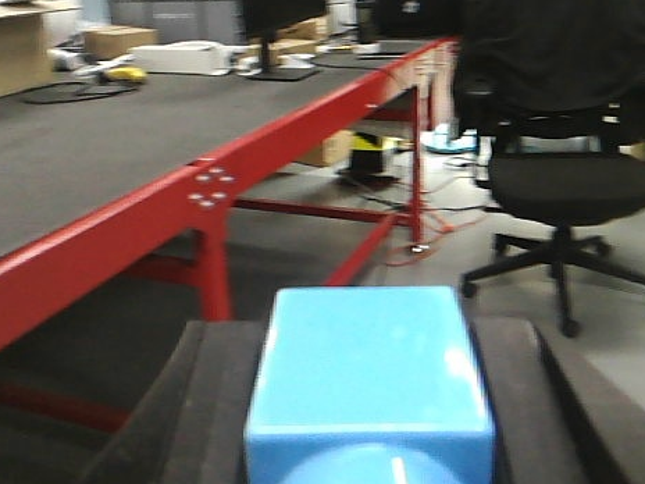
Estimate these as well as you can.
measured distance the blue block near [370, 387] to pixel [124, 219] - 105.8 centimetres.
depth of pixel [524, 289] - 225.1 centimetres.
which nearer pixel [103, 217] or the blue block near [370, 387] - The blue block near [370, 387].
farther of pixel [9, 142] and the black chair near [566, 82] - The black chair near [566, 82].
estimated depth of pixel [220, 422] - 9.1 centimetres.
